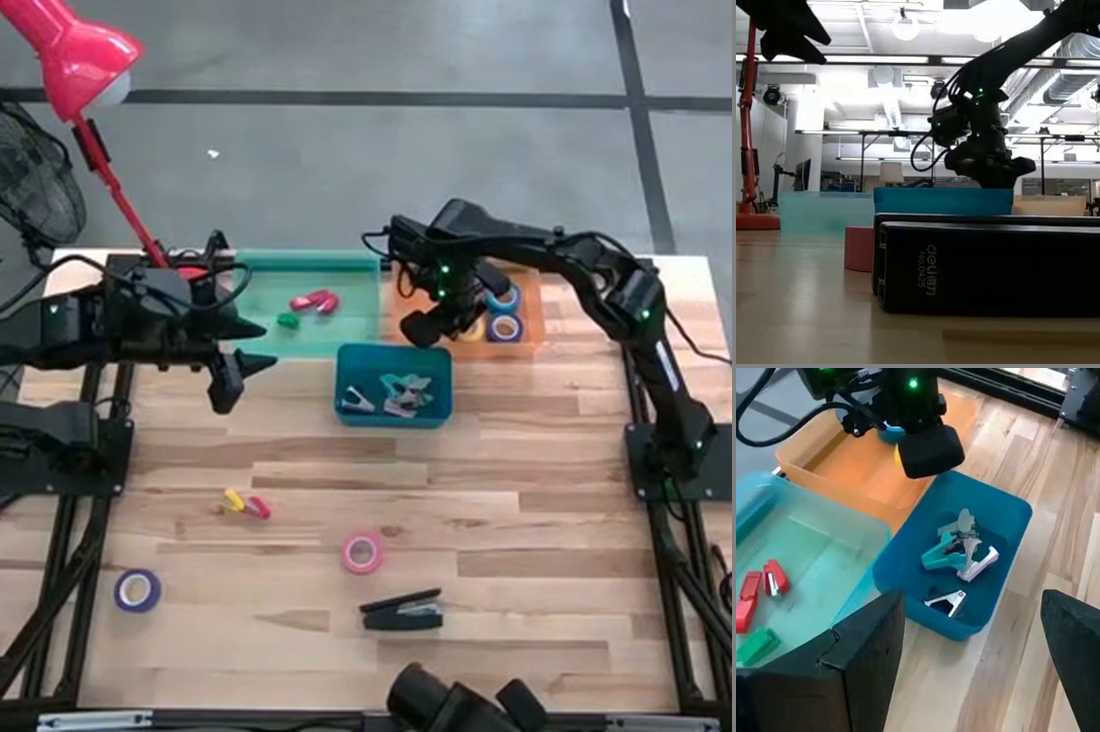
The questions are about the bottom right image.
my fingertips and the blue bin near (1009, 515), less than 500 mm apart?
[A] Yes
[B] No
A
